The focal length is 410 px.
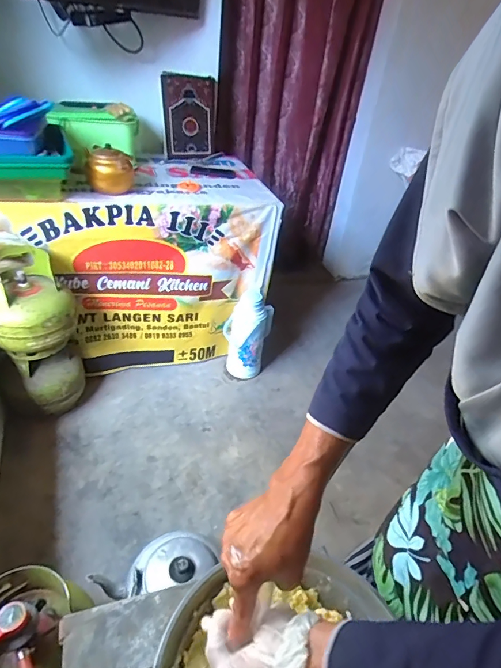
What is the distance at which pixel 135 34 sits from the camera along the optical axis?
1307mm

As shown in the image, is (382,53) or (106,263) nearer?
(106,263)

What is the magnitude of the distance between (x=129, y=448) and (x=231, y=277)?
67.6 cm

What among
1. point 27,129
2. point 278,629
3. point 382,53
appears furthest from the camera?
point 382,53

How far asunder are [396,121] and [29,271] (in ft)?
5.511

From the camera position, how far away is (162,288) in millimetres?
1441

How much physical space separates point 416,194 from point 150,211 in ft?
3.474

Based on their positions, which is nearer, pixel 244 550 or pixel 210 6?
pixel 244 550

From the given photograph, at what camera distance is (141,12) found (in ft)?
3.922

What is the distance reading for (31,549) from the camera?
1046 millimetres

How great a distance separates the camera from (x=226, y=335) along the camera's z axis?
1.571 meters

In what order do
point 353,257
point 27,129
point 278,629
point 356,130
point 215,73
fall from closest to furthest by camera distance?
point 278,629 < point 27,129 < point 215,73 < point 356,130 < point 353,257

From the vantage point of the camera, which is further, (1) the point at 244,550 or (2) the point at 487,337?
(1) the point at 244,550

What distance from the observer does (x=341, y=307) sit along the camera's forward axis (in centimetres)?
215.1

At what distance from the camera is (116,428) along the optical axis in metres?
1.393

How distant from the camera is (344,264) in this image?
7.472 ft

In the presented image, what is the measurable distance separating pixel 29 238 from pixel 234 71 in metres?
1.048

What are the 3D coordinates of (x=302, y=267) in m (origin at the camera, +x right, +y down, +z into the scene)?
(0.289, -0.373, 2.305)

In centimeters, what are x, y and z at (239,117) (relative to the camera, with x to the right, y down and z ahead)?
(-4.8, -92.0, 174.4)

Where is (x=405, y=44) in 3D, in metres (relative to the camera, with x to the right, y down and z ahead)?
(0.638, -1.193, 1.695)

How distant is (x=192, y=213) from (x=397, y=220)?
1.029m

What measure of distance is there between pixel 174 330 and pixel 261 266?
406 mm

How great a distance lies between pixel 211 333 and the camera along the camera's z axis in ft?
5.275
